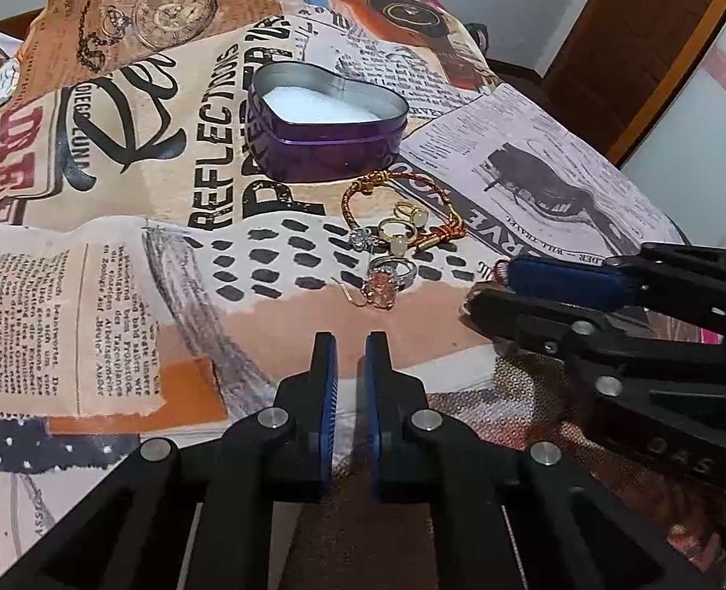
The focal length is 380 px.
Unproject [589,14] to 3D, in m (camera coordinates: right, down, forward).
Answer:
(1.236, -1.440, 1.361)

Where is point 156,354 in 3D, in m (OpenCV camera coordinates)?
(-0.075, 0.024, 0.126)

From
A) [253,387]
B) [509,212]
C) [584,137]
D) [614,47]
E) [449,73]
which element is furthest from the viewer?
[584,137]

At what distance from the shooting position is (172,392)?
12.1 centimetres

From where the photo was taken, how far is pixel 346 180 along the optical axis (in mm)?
205

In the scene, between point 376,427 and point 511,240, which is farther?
point 511,240

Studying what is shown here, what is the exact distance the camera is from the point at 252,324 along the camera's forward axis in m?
0.130

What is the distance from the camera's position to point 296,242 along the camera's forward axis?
0.161 meters

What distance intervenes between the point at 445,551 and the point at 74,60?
23.42 inches

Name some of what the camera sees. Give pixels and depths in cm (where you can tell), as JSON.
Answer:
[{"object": "collage-print cloth", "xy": [106, 221], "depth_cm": 14.8}, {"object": "open purple heart-shaped tin", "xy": [331, 121]}]

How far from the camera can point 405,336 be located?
0.144 meters

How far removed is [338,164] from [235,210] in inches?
2.31

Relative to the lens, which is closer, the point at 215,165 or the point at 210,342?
the point at 210,342

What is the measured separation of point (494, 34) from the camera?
5.175ft

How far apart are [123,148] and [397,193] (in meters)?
0.181

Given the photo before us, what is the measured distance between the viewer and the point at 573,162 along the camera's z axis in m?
0.298

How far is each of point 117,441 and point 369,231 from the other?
14.4 cm

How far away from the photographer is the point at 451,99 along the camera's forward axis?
0.302 m
